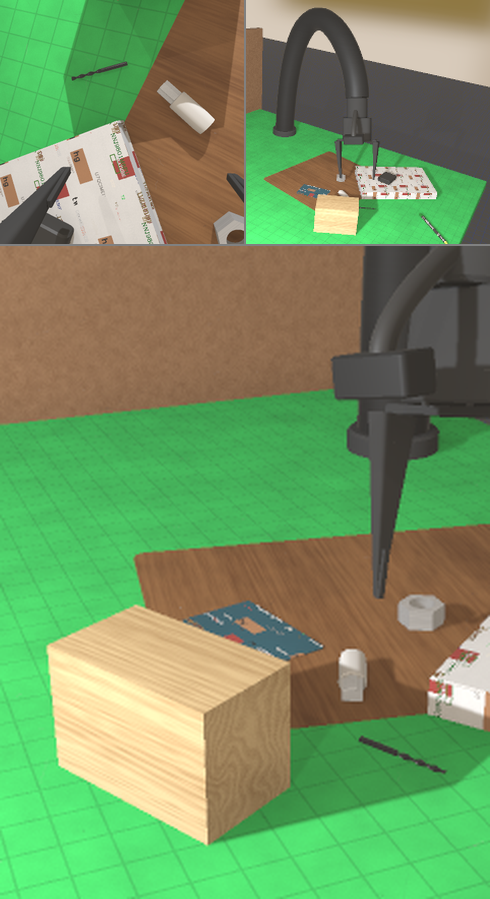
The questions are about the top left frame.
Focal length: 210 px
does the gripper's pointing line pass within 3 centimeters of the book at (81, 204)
No
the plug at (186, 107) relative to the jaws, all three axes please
2.9 centimeters to the right, 3.2 centimeters up and 3.6 centimeters forward
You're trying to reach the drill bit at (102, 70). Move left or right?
Left
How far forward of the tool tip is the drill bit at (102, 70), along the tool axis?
6.7 centimeters
